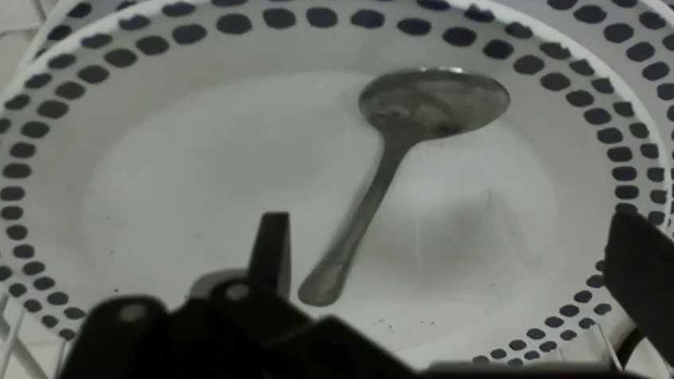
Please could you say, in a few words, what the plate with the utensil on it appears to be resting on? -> A white wire rack
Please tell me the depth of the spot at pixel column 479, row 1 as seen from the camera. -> 6.0 in
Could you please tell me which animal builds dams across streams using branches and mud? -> The beaver
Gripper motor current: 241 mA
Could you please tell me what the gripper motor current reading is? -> 241 mA
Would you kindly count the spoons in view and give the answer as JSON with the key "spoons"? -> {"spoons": 1}
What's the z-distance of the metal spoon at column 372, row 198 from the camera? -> 8.5 in
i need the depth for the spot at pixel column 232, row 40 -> 6.3 in
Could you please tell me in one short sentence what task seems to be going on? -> The gripper seems to be picking up a spoon from a plate, or placing it there.
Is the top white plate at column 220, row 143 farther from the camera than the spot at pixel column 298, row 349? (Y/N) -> Y
